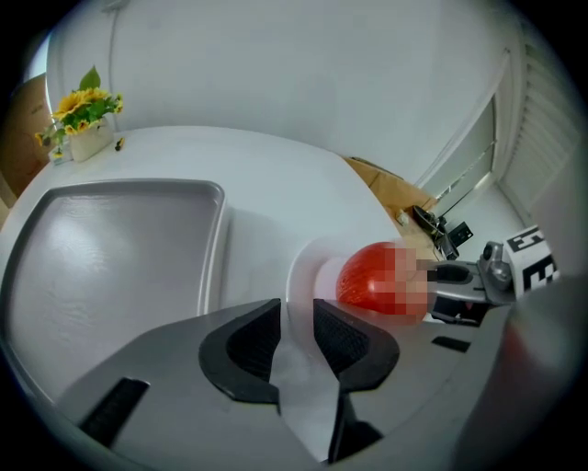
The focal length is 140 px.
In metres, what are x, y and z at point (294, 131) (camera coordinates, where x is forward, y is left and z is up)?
(0.478, 0.005, 0.404)

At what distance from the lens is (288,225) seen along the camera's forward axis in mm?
172

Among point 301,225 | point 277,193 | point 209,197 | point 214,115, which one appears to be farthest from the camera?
point 214,115

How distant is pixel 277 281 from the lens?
12.6 cm

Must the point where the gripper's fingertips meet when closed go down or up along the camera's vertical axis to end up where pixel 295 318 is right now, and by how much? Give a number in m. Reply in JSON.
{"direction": "down", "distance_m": 0.023}

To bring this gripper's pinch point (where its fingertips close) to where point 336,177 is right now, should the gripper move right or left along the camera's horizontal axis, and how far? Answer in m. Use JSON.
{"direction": "right", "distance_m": 0.089}

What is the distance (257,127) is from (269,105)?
9.2 cm

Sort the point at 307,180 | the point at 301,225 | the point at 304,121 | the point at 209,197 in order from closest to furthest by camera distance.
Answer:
the point at 209,197 → the point at 301,225 → the point at 307,180 → the point at 304,121

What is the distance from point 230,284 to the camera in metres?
0.109

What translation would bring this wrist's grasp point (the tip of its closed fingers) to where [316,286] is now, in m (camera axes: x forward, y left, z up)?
(0.024, -0.013, -0.001)

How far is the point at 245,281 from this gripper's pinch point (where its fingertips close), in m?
0.053

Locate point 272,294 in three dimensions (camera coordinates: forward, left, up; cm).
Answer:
(11.6, 2.1, -5.5)

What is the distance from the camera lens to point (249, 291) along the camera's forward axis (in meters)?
0.111

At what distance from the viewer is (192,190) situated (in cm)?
12.5

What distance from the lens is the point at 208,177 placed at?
7.02 inches

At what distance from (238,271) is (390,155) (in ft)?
3.162

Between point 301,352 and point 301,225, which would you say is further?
point 301,225

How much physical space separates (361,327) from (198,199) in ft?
0.570

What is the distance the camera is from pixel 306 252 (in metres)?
0.154

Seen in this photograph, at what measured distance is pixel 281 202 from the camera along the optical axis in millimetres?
193

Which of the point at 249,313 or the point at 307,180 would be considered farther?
the point at 307,180

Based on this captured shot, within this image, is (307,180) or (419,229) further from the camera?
(419,229)

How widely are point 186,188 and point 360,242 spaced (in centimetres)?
23.6

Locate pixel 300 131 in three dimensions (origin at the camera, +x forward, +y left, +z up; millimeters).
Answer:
(484, -21, 408)

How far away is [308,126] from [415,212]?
47.67 inches

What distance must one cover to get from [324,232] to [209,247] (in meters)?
0.138

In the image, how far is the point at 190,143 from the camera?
0.222 metres
